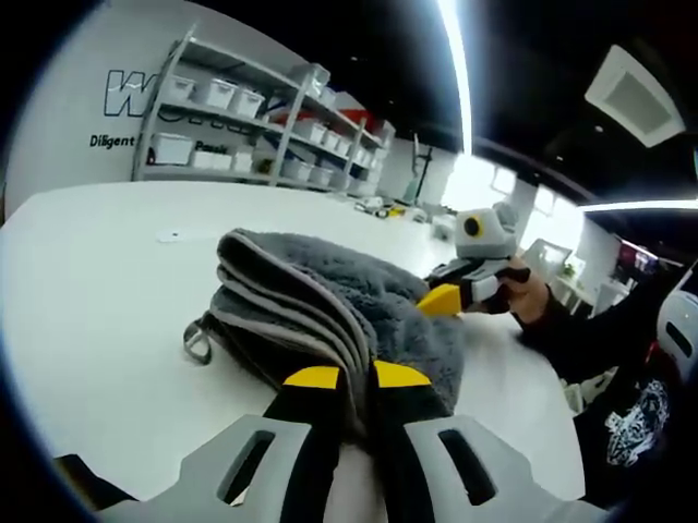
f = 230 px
Query: Find the distance between the gray folded towel at (327, 305) and the camera.
A) 11 cm
B) 19 cm
Result: A
Query: Find the distance between the point at (187, 256) and the gray folded towel at (327, 305).
A) 24 cm
B) 52 cm
Result: A
Query: Depth reading at the point at (220, 100)?
A) 136 cm
B) 287 cm
Result: A
Query: Check whether the point at (450, 306) lies at a greater depth than the point at (507, 265).
A) Yes
B) No
Result: B
Query: How much distance separates the camera from the point at (187, 256)?
A) 15 cm
B) 24 cm
Result: B
Query: Is the point at (218, 313) more remote from the camera than the point at (485, 304)?
A) No
B) Yes
Result: A
Query: Please verify whether the lens is less than 500 cm from the point at (431, 108).
A) Yes
B) No
Result: A
Query: Give an estimate of the distance between the point at (218, 313) and the point at (431, 108).
A) 1145 cm
B) 305 cm
C) 737 cm
D) 474 cm
Result: D
